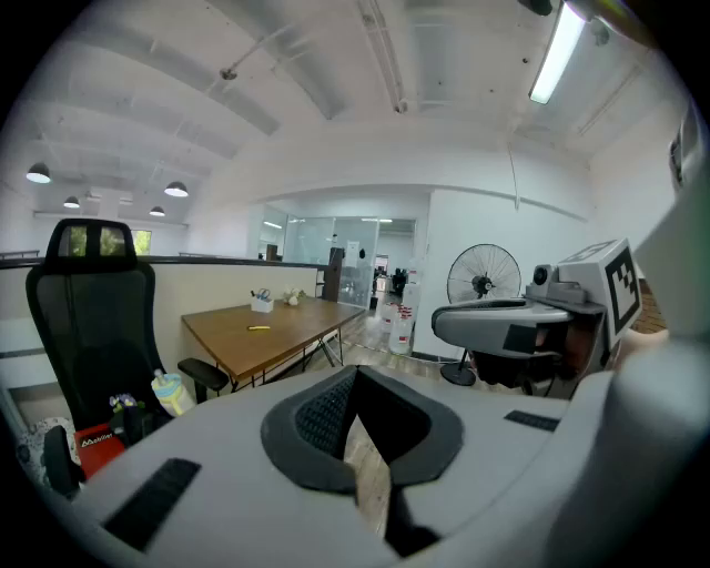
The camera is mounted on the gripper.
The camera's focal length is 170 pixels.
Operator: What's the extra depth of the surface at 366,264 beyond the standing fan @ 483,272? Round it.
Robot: 2.7 m.
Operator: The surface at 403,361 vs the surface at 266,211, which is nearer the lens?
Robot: The surface at 403,361.
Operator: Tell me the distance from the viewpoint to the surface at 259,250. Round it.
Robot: 3.7 m.
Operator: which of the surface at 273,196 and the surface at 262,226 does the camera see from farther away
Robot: The surface at 262,226.
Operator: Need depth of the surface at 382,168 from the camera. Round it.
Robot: 2.0 m.
